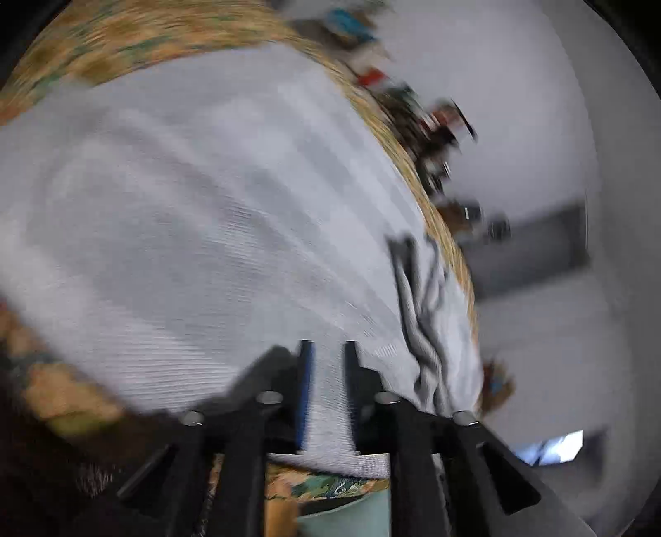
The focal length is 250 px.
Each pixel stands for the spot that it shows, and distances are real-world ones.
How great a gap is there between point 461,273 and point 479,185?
2412 millimetres

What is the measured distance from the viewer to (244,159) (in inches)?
5.77

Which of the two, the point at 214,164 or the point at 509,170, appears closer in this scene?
the point at 214,164

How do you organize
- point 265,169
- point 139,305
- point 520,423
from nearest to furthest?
point 139,305 → point 265,169 → point 520,423

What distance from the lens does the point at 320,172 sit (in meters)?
0.207

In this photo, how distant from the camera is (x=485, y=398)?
2.290m

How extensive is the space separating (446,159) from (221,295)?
2796 mm

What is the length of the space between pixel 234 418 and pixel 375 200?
25.4 centimetres

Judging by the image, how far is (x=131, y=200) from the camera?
8.9 centimetres

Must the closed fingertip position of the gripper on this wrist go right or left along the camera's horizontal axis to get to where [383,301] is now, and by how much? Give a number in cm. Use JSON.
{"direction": "right", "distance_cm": 5.0}

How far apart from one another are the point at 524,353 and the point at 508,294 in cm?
95.0

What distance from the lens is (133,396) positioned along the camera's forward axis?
0.074m

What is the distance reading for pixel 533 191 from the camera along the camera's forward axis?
7.054 feet

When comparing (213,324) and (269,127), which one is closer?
(213,324)

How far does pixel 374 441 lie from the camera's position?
0.209 feet

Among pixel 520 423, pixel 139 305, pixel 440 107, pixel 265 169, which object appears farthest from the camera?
pixel 520 423

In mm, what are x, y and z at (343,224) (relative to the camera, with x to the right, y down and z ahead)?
(13, -48, 210)

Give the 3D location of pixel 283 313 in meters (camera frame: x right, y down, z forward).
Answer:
(-0.025, 0.018, 0.139)

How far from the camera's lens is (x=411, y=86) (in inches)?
68.66

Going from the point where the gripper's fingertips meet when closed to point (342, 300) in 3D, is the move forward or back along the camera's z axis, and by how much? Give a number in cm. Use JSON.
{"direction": "forward", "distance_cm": 5.1}

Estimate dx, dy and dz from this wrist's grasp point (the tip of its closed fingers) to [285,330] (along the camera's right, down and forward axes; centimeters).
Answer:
(-2.3, -0.8, 0.5)

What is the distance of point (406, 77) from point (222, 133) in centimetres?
248.3

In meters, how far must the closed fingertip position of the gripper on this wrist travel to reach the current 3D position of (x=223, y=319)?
0.055

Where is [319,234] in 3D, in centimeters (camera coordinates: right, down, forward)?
(-0.6, -3.5, 18.5)

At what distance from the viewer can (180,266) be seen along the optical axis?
0.333 ft

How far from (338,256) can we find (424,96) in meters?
2.518

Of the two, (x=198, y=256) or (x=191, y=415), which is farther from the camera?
(x=198, y=256)
